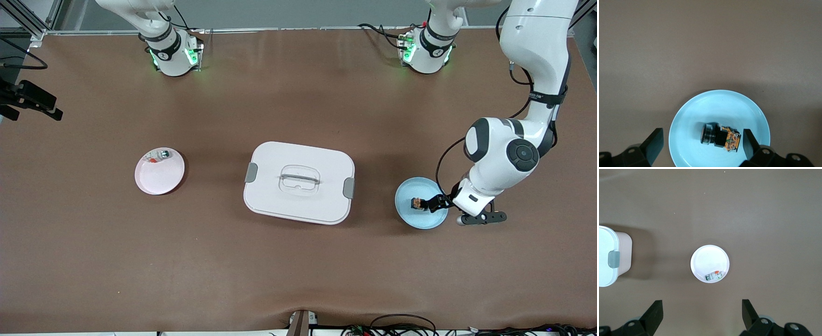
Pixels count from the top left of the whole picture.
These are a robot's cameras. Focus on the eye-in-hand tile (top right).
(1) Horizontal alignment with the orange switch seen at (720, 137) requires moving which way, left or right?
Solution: right
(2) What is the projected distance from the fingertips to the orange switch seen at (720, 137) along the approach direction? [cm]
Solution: 6.7
